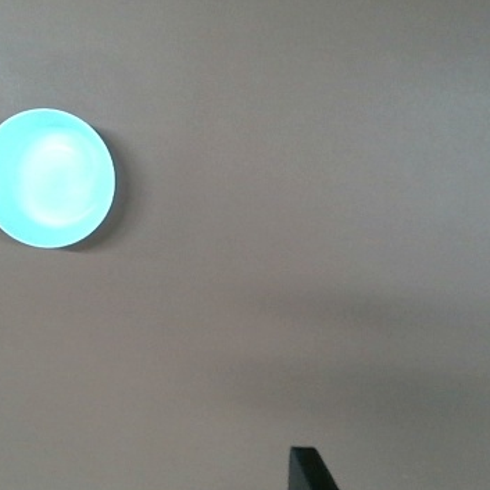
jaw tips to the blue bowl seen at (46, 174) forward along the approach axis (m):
0.35
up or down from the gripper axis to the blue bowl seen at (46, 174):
up
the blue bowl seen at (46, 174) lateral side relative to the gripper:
left
